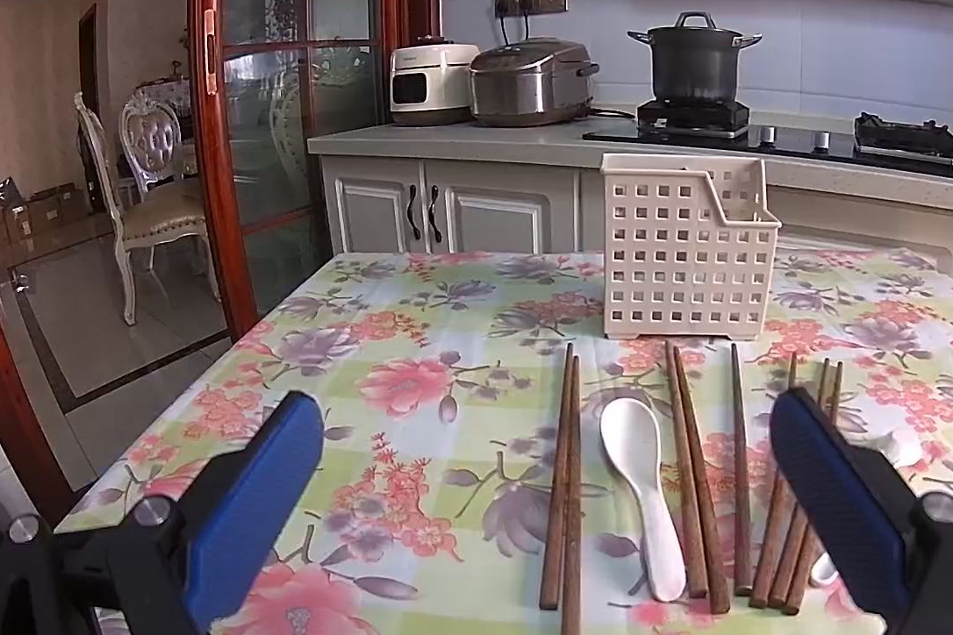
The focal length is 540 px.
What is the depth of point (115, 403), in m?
1.434
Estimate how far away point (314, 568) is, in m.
0.223
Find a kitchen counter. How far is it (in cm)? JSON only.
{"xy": [813, 171], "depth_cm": 76.8}
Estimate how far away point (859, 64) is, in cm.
115.8
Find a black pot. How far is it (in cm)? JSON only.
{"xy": [695, 61], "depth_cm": 103.6}
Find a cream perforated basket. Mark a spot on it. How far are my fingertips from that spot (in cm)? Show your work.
Where the fingertips would meet: pixel (546, 385), depth ≈ 13.1 cm
Cream perforated basket: pixel (684, 259), depth ≈ 43.2 cm
Forward = object depth - fingertip depth = 43.2 - 13.1 = 30.1 cm
Right of the fingertips ≈ 11.2 cm
Down from the fingertips ≈ -2.3 cm
Total distance = sqrt(forward^2 + right^2 + down^2) = sqrt(30.1^2 + 11.2^2 + (-2.3)^2) = 32.2 cm
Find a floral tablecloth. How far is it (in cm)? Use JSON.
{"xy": [391, 456], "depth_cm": 31.5}
